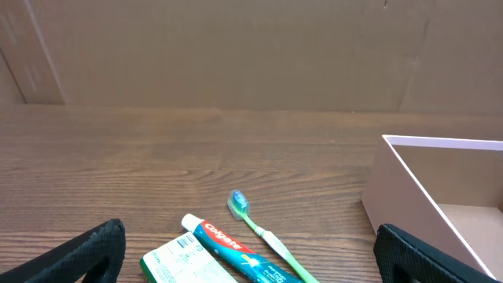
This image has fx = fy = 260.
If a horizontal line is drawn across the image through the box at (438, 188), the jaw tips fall below it.
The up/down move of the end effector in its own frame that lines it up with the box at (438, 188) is 5.2 in down.
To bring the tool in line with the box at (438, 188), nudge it right.
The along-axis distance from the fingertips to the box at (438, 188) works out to 8.2 in.
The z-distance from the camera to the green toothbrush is 12.6 in.
